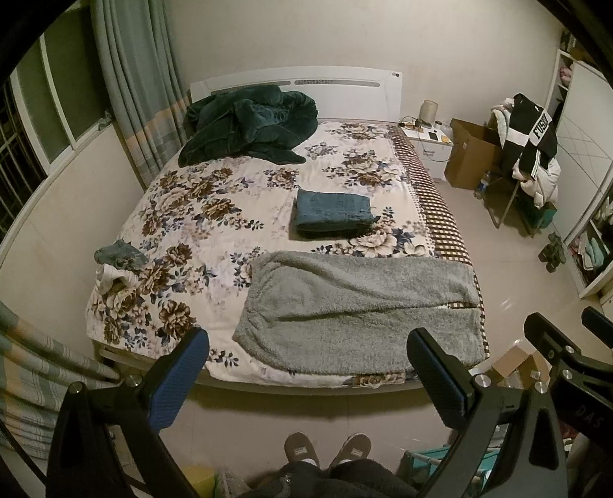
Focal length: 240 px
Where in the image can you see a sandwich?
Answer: Not found.
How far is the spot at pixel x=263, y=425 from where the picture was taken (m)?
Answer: Roughly 0.90 metres.
